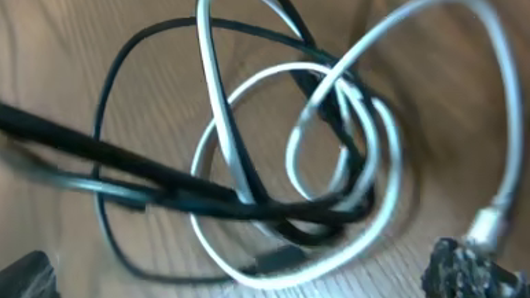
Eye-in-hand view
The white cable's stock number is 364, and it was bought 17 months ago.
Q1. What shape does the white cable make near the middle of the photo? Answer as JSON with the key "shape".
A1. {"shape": "loops"}

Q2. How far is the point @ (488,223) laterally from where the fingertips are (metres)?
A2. 0.100 m to the right

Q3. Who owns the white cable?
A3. The photo can't tell me who owns the white cable.

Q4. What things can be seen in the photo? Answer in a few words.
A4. Black and white cables, a wooden surface, gripper tips

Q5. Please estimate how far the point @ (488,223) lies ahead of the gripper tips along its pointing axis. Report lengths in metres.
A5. 0.070 m

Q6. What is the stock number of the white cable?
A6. The white cable's stock number is 364.

